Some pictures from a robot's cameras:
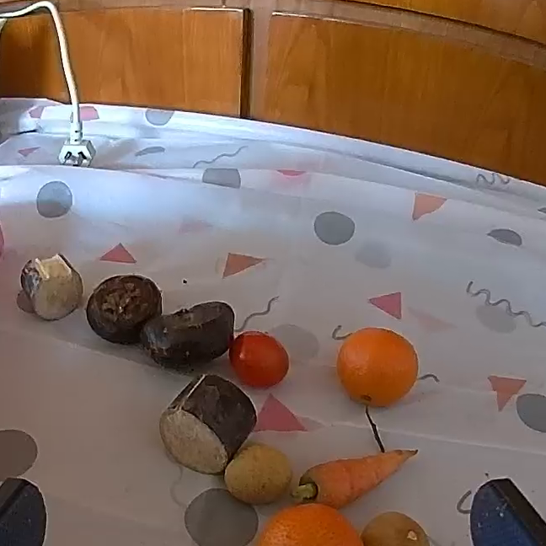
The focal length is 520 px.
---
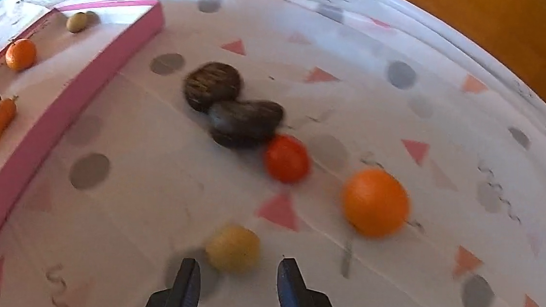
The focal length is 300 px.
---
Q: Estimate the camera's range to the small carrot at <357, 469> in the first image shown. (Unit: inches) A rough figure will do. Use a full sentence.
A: The z-distance from the camera to the small carrot at <357, 469> in the first image shown is 8 inches.
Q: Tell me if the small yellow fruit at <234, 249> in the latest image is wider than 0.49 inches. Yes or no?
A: yes
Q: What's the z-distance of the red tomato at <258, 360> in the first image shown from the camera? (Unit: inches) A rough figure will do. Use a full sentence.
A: The distance from the camera to the red tomato at <258, 360> in the first image shown is 10 inches.
